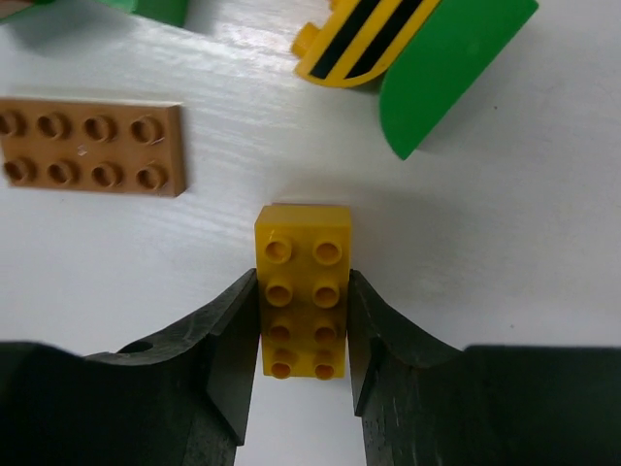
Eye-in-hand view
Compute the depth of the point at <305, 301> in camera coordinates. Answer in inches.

5.2 inches

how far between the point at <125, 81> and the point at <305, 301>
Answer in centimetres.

9.8 centimetres

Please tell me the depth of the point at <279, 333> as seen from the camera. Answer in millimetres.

138 millimetres

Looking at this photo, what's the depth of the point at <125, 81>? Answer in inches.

5.1 inches

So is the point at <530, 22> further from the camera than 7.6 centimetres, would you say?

yes

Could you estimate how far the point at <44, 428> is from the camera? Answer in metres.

0.036 metres

